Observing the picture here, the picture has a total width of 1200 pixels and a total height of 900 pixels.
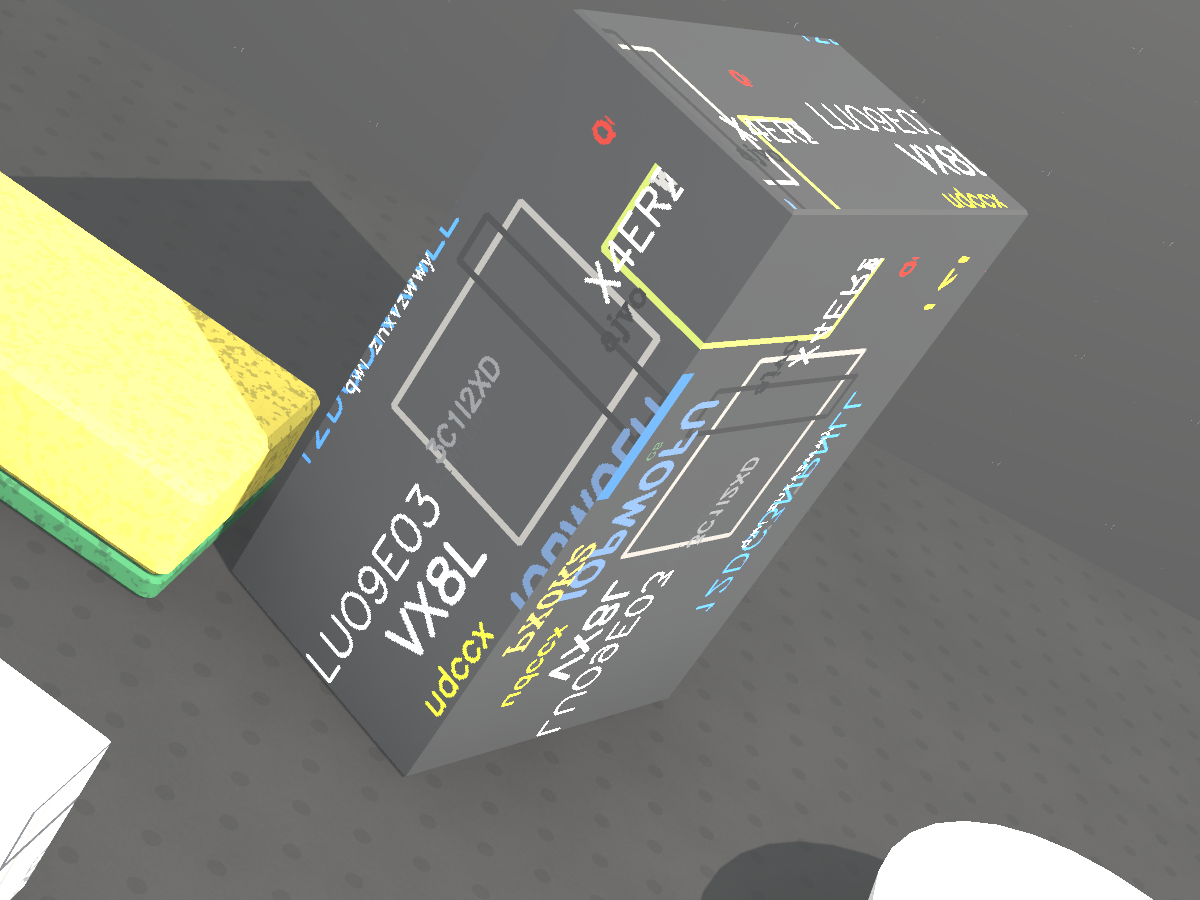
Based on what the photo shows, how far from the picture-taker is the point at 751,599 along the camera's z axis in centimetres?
64.2

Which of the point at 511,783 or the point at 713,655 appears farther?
the point at 713,655

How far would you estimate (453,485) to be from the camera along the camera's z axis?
48.3 cm

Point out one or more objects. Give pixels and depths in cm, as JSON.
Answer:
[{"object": "box", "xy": [617, 380], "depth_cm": 45.7}]

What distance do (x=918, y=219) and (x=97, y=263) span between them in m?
0.189

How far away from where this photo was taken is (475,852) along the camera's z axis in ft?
1.612

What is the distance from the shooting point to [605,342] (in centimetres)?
45.8

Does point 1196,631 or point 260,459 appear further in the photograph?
point 1196,631

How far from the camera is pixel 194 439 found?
500 mm

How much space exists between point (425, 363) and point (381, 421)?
1.7 centimetres

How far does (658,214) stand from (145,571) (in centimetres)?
13.6

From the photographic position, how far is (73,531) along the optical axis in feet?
1.626

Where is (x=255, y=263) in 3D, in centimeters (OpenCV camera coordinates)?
(-9.4, -5.1, 64.1)

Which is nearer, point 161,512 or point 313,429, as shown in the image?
point 161,512

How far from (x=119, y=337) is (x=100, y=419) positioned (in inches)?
1.35

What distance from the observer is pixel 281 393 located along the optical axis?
1.753 ft

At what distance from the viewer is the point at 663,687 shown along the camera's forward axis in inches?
22.43

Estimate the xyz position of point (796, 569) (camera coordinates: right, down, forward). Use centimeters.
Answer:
(5.6, 3.4, 67.1)
